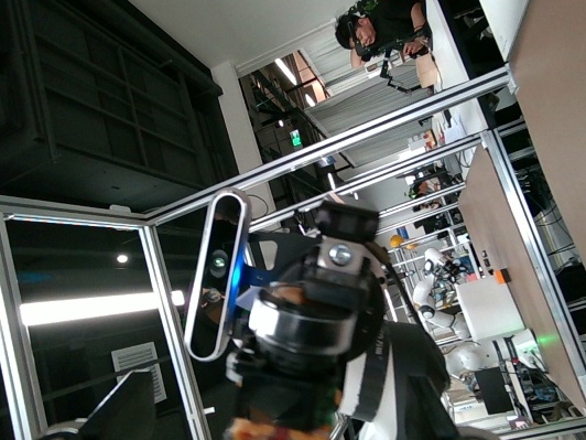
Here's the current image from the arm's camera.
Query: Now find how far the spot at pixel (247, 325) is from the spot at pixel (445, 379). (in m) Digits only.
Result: 0.154
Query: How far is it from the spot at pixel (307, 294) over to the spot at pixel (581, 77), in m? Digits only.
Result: 0.715
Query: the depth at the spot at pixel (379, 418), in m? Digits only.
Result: 0.299
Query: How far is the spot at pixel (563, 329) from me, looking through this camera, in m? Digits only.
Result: 1.523
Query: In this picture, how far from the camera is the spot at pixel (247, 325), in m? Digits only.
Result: 0.291
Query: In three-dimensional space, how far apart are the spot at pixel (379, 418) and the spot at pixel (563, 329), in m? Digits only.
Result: 1.567
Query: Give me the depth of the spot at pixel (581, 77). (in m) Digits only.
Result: 0.695
